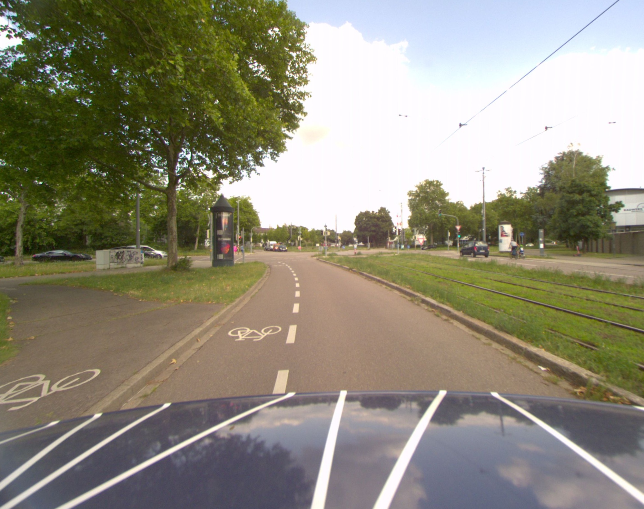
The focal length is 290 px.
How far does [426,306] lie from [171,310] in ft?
20.4

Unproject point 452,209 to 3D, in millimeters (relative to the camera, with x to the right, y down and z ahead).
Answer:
(34760, -11826, 74348)

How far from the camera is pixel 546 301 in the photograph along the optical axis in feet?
25.2

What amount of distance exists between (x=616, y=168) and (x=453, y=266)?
25.6 metres

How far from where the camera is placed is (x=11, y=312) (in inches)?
303

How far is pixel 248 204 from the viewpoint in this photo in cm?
6989

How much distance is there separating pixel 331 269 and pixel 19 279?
58.0 ft

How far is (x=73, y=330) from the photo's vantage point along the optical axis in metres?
6.06

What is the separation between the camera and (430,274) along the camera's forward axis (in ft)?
47.5

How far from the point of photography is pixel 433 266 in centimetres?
1939

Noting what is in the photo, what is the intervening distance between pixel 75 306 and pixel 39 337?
2951mm

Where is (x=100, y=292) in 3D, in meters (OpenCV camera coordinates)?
(-7.29, 1.23, 10.41)

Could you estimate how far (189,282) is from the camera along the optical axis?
40.2ft

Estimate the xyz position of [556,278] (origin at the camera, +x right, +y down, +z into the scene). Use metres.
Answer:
(9.39, 0.96, 11.06)

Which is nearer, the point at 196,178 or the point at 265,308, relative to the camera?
the point at 265,308

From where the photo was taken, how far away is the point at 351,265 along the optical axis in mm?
19305

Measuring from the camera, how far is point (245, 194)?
70.6 metres

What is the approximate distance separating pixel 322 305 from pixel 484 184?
35.1 m

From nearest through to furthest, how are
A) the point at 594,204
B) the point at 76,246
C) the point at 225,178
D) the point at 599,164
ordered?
the point at 225,178 < the point at 594,204 < the point at 599,164 < the point at 76,246

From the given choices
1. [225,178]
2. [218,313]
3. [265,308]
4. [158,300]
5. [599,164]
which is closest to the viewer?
[218,313]

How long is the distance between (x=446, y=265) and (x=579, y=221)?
1953cm

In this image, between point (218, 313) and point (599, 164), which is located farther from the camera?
point (599, 164)

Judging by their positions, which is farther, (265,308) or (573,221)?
(573,221)
